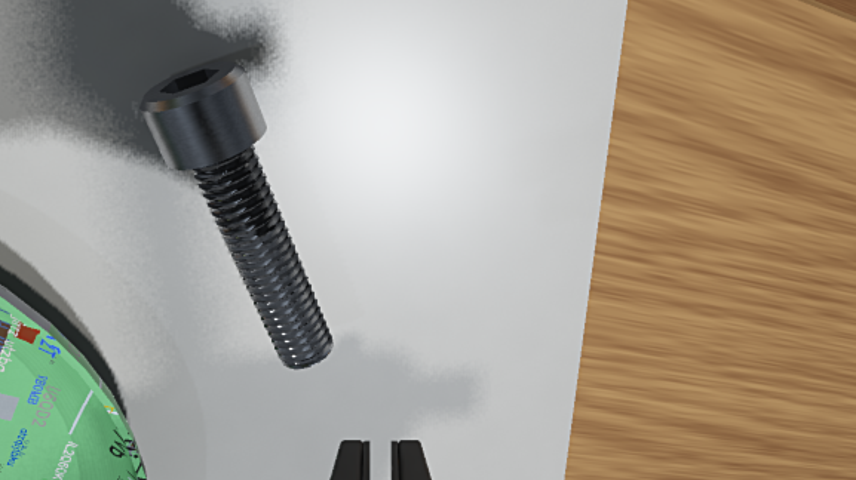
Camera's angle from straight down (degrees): 31 deg
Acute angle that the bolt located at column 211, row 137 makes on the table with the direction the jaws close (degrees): 74 deg
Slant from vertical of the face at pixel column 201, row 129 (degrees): 87 deg
